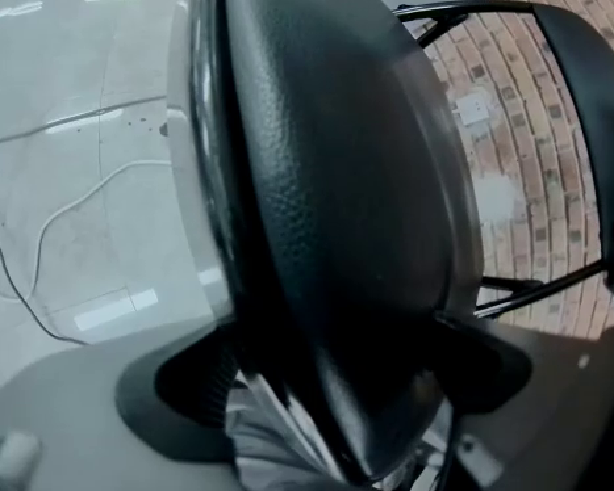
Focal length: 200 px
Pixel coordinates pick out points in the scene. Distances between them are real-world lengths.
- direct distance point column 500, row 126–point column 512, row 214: 0.270 m
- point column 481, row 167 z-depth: 0.438 m
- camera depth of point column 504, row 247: 0.459 m
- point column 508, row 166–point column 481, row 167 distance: 0.081 m
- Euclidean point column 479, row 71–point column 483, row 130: 0.189 m
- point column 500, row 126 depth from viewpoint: 0.347 m
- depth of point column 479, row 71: 0.315 m
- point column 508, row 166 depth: 0.374 m
